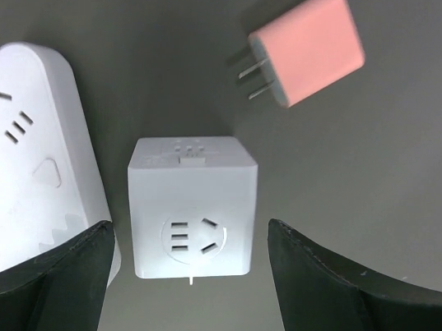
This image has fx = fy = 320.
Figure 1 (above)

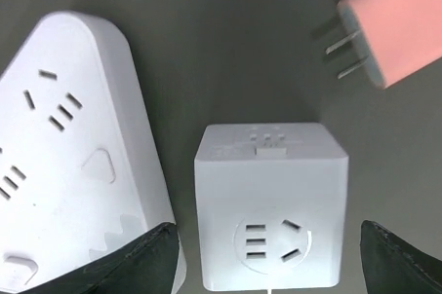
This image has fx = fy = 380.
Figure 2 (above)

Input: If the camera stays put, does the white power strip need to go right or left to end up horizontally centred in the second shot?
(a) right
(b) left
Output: (a) right
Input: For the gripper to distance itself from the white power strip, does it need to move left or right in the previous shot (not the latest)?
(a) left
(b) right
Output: (b) right
